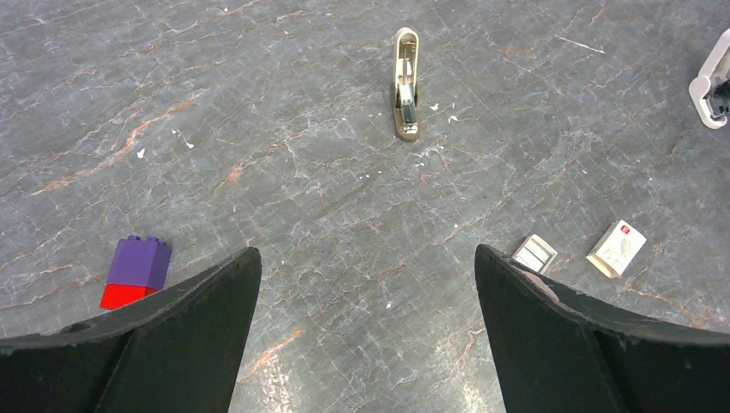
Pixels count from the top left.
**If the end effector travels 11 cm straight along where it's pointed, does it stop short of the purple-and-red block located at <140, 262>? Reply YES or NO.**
NO.

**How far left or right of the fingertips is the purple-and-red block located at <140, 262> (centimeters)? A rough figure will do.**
19 left

